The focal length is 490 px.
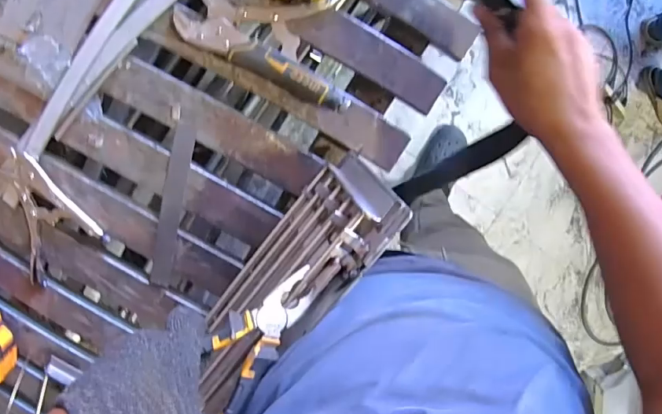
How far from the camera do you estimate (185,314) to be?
0.34 m

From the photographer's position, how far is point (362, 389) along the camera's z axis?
0.29 metres

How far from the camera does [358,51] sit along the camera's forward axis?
1.670 feet

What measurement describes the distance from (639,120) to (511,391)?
155.0 cm

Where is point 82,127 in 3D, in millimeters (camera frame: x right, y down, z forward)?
(-285, -102, 507)

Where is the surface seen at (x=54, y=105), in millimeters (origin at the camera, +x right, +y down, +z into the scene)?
(-319, -130, 494)

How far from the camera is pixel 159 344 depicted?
1.009 ft

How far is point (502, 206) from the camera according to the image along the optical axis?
4.839ft

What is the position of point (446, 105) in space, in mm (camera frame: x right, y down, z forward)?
(339, -307, 1385)

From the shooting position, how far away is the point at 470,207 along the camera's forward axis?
1.45 m

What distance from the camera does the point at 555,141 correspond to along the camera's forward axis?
350mm

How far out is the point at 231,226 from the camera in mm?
545

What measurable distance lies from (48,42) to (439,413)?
0.53 m

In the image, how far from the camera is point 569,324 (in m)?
1.55
